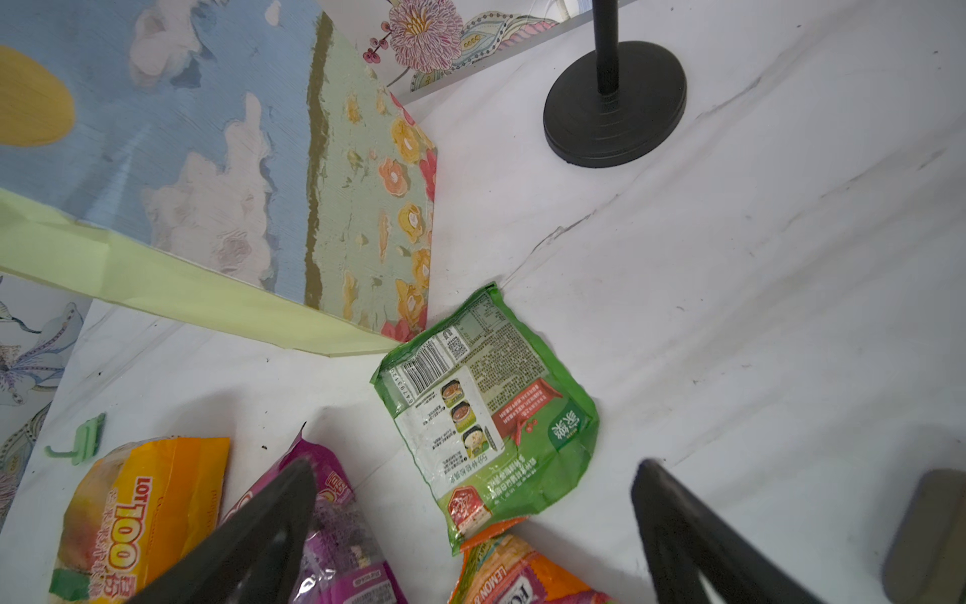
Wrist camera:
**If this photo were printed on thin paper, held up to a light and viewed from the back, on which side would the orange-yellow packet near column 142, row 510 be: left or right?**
Right.

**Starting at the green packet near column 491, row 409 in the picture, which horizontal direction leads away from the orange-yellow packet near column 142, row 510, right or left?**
Right.

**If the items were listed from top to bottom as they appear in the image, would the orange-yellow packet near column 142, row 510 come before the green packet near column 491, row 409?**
No.

